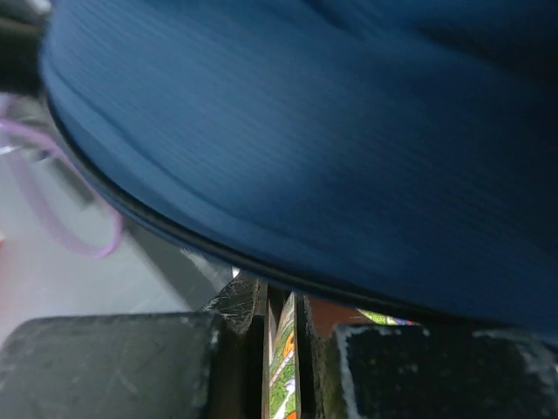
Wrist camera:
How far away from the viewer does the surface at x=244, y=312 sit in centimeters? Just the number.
8.1
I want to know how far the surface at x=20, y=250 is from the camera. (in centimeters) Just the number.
40.2
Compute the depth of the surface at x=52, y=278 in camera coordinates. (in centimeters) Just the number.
38.8
